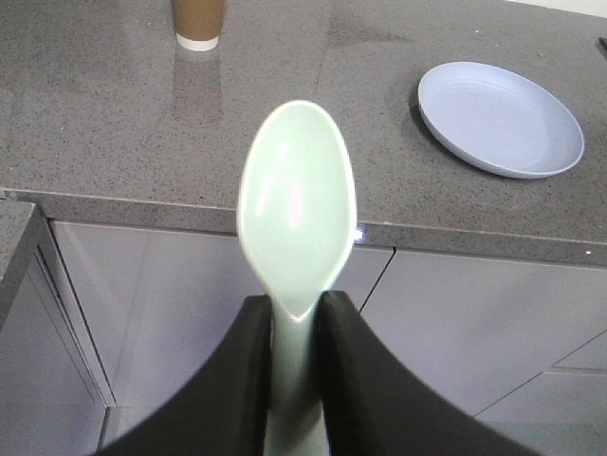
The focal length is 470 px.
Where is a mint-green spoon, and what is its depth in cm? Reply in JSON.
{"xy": [296, 203], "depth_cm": 13.4}
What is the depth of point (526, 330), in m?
0.730
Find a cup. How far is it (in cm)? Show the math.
Location: (197, 23)
Edge pixels: (174, 26), (222, 26)
Apparent size = 222 - 174 = 48 px
True size: about 6.6 cm
Depth = focal length * true size / apparent size = 470 * 6.6 / 48 = 64.6 cm
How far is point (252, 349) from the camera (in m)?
0.089
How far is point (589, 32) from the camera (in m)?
0.918
